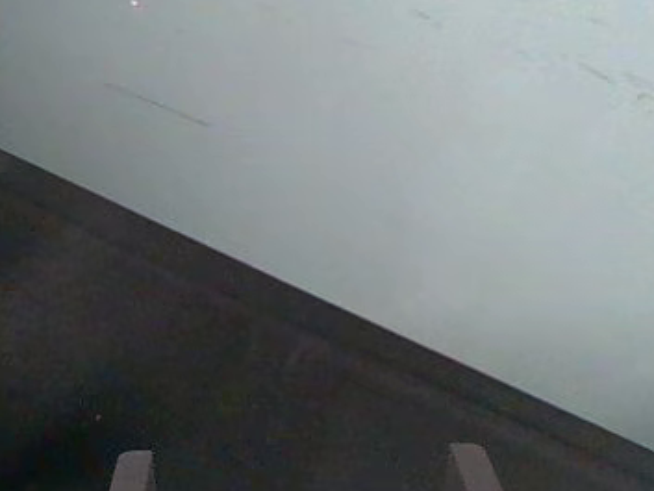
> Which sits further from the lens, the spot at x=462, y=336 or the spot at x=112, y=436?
The spot at x=462, y=336.
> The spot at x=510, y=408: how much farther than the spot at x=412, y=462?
2.4 in.
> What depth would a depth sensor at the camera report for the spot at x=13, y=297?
13.1 in.
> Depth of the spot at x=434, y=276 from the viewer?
29.2 in.
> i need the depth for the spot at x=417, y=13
25.1 in.
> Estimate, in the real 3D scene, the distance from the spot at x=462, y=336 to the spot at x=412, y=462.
17.1 in.
